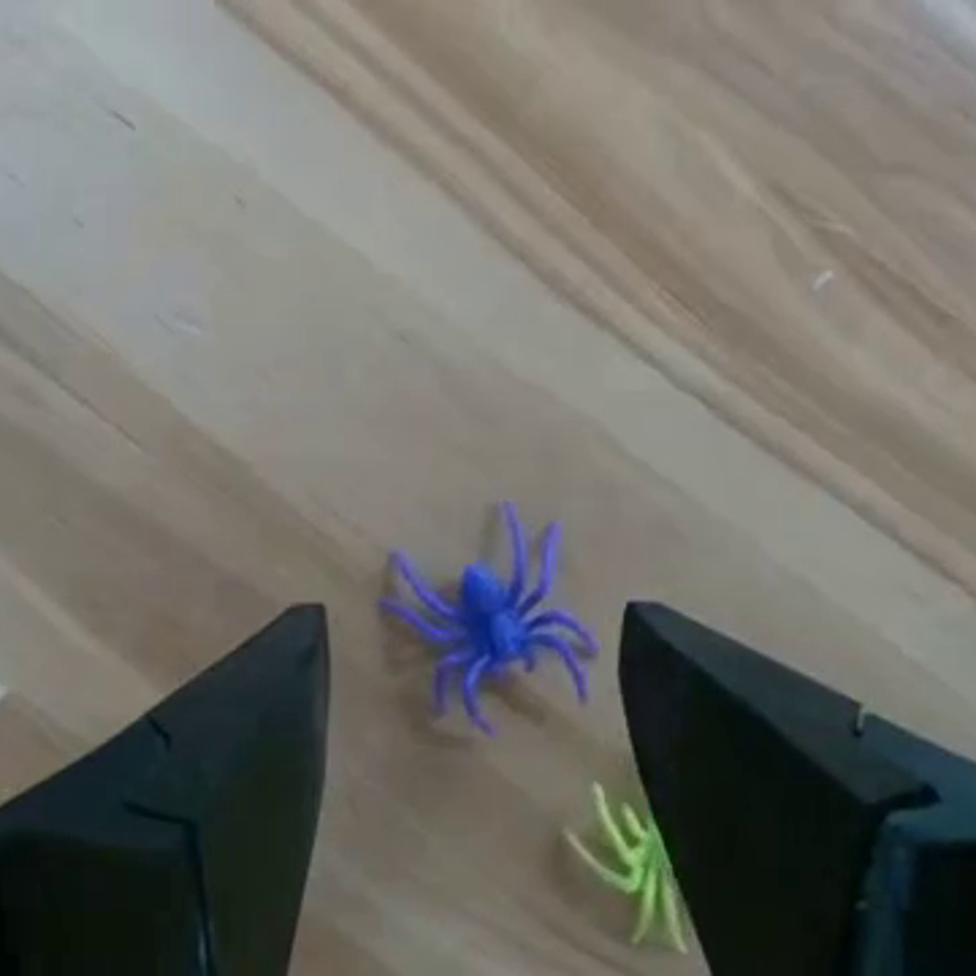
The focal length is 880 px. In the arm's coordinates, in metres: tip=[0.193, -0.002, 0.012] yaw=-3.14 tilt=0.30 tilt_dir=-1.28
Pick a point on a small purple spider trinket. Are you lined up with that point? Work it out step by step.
Small purple spider trinket: pixel (486, 633)
Spot straight below the gripper: (486, 596)
Gap right in the picture ≈ 0.000 m
Gap up in the picture ≈ -0.006 m
Picture right, in the arm's axes = (cos(yaw), sin(yaw)) = (cos(-3.14), sin(-3.14)) = (-1.000, -0.002)
Picture up, in the arm's axes = (-sin(yaw), cos(yaw)) = (0.002, -1.000)
Move = gap right * picture right + gap up * picture up = 0.000 * (-1.000, -0.002) + (-0.006) * (0.002, -1.000) = (0.000, 0.006) m
Target = tip + move = (0.193, -0.002) + (0.000, 0.006) = (0.193, 0.004) m
Length of the move = sqrt(0.000^2 + 0.006^2) = 0.006 m
Lined up (within 0.02 m)? 0.006 < 0.02, so yes
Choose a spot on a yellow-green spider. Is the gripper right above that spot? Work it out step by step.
Yellow-green spider: pixel (643, 879)
Spot straight below the gripper: (486, 596)
Gap right in the picture ≈ 0.026 m
Gap up in the picture ≈ -0.046 m
Picture right, in the arm's axes = (cos(yaw), sin(yaw)) = (cos(-3.14), sin(-3.14)) = (-1.000, -0.002)
Picture up, in the arm's axes = (-sin(yaw), cos(yaw)) = (0.002, -1.000)
Move = gap right * picture right + gap up * picture up = 0.026 * (-1.000, -0.002) + (-0.046) * (0.002, -1.000) = (-0.026, 0.046) m
Target = tip + move = (0.193, -0.002) + (-0.026, 0.046) = (0.167, 0.044) m
Length of the move = sqrt((-0.026)^2 + 0.046^2) = 0.053 m
Lined up (within 0.02 m)? 0.053 >= 0.02, so no
